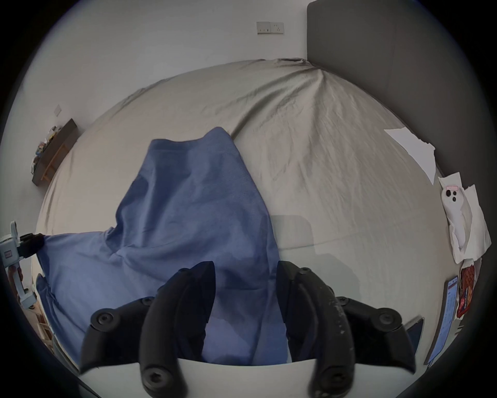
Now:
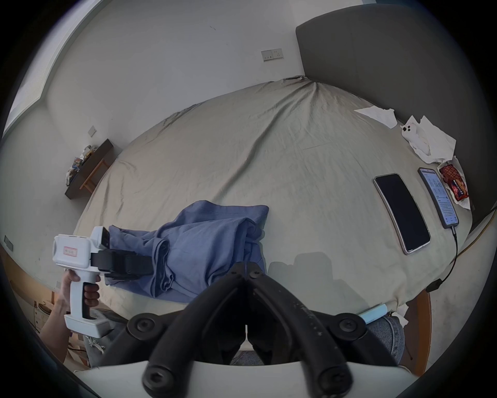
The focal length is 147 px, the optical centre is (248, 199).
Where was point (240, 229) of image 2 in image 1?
moved
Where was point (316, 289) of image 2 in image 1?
out of view
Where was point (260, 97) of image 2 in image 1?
[238, 76]
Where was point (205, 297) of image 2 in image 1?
on the gripper
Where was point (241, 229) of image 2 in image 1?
moved
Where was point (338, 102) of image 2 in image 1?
[358, 107]
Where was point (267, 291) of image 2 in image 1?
on the gripper
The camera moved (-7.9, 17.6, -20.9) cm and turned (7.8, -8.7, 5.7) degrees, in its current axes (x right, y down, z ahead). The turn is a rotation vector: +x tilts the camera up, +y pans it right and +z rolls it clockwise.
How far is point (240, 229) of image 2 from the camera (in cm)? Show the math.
Same point in image 1: it moved, so can't triangulate
Depth by eye ≈ 20.3 cm
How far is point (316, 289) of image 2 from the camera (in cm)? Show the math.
Same point in image 1: out of view, so can't triangulate
Depth by eye ≈ 15.5 cm
